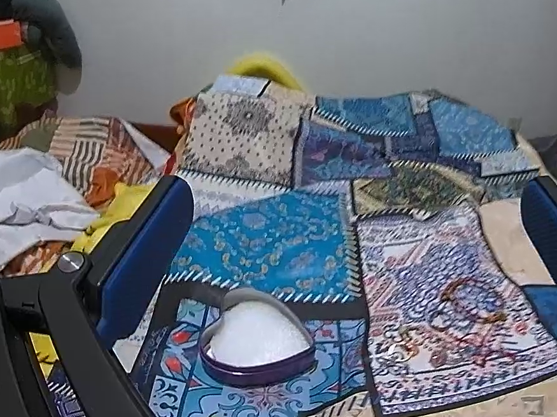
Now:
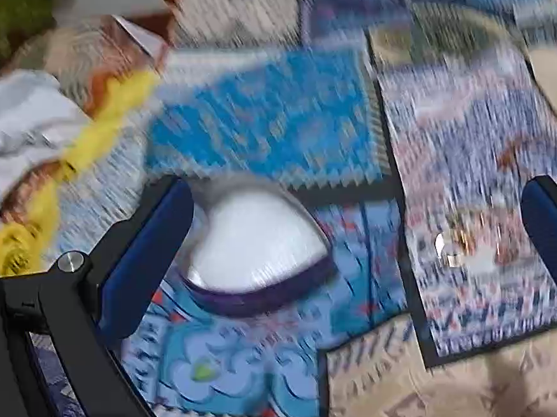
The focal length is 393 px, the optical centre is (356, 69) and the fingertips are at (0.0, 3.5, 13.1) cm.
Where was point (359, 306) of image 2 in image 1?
[331, 385]
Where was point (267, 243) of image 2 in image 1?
[265, 338]
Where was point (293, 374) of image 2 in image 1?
out of view
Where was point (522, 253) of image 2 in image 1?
[451, 357]
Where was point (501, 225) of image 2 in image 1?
[438, 337]
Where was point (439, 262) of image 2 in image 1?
[390, 360]
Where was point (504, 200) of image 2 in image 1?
[442, 322]
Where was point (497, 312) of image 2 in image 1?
[427, 392]
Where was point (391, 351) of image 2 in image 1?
[353, 412]
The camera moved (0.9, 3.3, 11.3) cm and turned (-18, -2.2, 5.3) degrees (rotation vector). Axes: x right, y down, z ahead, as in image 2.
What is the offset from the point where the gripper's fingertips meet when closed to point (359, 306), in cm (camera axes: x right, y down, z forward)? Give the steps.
Same point in image 1: (331, 385)
Lens distortion: too large to triangulate
Depth by eye ~ 20.8 cm
Right of the camera ~ 0.2 cm
Down from the camera ~ 14.5 cm
Offset = (right, down, depth) - fingertips = (0.2, 14.5, 20.8) - (0.0, 3.5, 13.1) = (0.2, 11.0, 7.7) cm
Is that point where the fingertips would close? no
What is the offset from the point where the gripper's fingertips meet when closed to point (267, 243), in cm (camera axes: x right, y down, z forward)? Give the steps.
Same point in image 1: (265, 338)
Lens distortion: too large to triangulate
Depth by eye ~ 23.2 cm
Right of the camera ~ -5.8 cm
Down from the camera ~ 11.3 cm
Offset = (right, down, depth) - fingertips = (-5.8, 11.3, 23.2) - (0.0, 3.5, 13.1) = (-5.8, 7.8, 10.1) cm
Is that point where the fingertips would close? no
